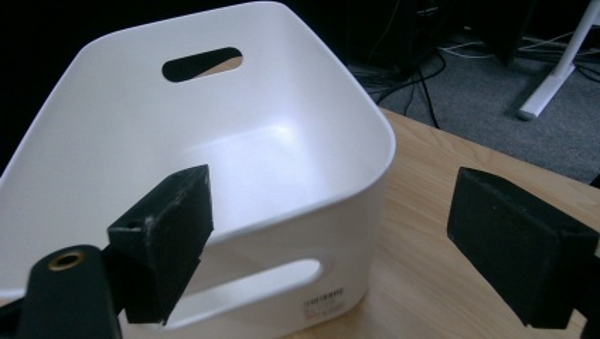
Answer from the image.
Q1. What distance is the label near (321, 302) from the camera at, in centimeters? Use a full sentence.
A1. Measured from the camera, the label near (321, 302) is 18.1 centimeters away.

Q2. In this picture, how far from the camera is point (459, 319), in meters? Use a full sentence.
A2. Point (459, 319) is at a depth of 0.213 meters.

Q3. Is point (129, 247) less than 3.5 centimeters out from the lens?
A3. No

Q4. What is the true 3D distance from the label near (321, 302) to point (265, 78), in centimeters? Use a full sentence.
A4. The actual distance between the label near (321, 302) and point (265, 78) is close to 25.1 centimeters.

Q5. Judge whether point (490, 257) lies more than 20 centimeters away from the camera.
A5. No

